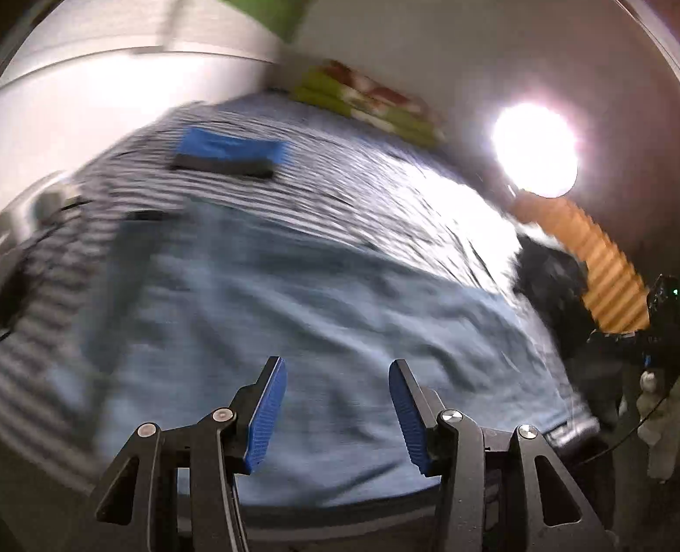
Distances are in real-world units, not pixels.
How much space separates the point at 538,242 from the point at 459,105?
134.8 cm

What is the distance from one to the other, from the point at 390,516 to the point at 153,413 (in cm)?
17.0

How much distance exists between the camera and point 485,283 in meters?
0.423

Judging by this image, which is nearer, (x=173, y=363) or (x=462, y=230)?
(x=173, y=363)

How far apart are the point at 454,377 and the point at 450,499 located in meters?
0.205

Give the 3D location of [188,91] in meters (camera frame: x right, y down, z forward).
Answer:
(-0.447, -0.560, 0.565)

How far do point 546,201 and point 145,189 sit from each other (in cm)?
141.8

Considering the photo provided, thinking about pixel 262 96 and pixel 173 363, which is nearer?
pixel 173 363

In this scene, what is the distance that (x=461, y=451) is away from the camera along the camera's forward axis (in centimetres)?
5.5

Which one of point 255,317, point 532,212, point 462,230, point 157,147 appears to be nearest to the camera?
point 255,317

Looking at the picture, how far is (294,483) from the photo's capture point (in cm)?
12.6

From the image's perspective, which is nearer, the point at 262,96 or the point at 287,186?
the point at 287,186

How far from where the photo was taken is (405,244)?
406mm

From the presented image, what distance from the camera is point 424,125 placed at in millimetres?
1371

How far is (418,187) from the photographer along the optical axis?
2.204 ft

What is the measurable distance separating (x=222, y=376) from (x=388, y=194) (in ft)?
1.583

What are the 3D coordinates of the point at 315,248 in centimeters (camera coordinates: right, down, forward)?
(-2.3, -2.5, 24.9)

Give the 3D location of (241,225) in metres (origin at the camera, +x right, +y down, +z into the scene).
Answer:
(-0.092, -0.048, 0.237)

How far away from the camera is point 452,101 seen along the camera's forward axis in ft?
4.404

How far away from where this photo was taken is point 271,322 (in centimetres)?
19.5

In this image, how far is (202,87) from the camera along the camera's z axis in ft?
2.099

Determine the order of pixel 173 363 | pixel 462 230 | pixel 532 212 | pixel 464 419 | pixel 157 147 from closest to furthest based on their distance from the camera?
1. pixel 464 419
2. pixel 173 363
3. pixel 157 147
4. pixel 462 230
5. pixel 532 212

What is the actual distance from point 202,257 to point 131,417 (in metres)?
0.143
